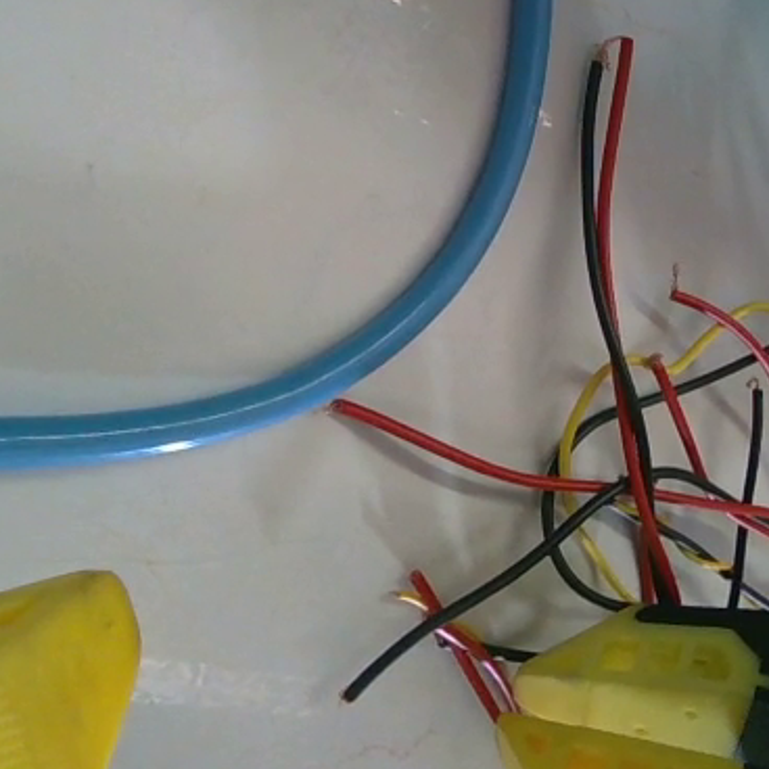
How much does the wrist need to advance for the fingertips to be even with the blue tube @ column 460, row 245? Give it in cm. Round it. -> 10cm.
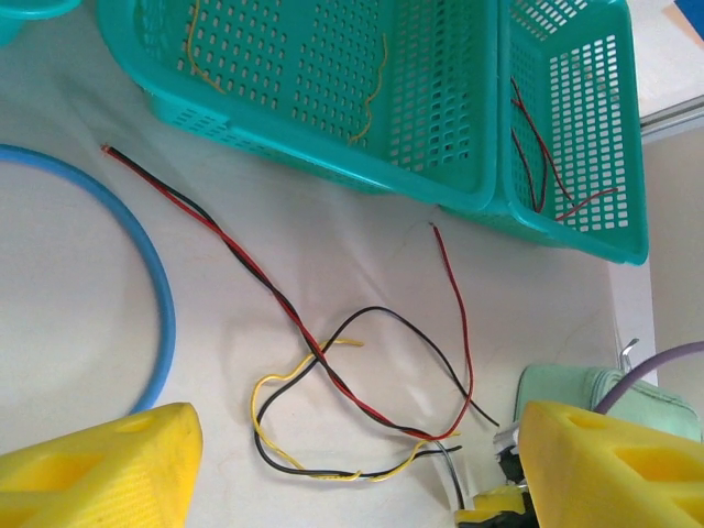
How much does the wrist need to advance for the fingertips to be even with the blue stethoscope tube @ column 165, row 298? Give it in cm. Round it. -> 17cm.
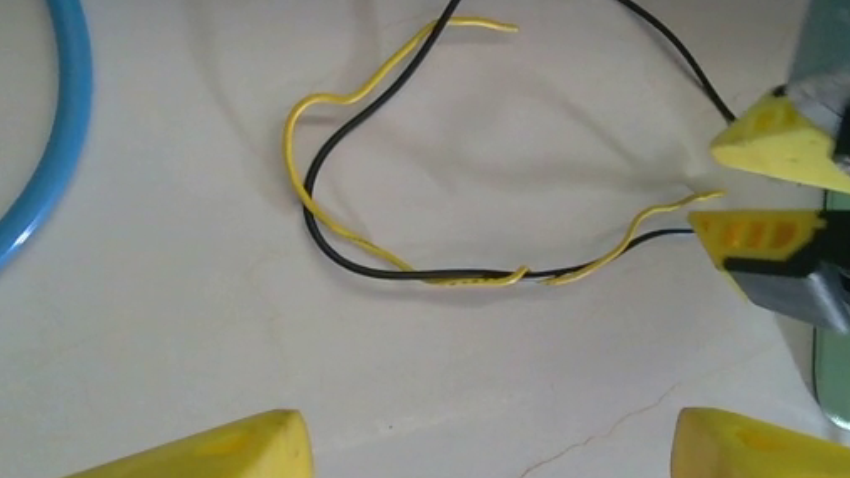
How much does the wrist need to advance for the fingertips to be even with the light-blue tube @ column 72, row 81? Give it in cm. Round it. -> 12cm.
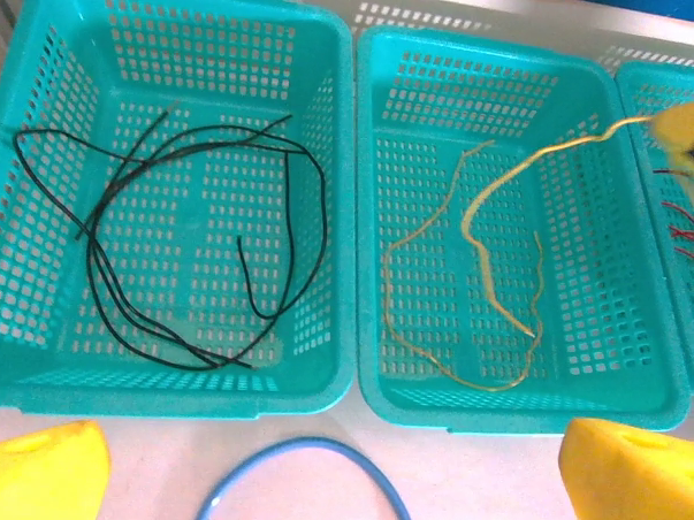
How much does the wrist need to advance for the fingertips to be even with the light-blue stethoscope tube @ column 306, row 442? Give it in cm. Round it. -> 21cm.
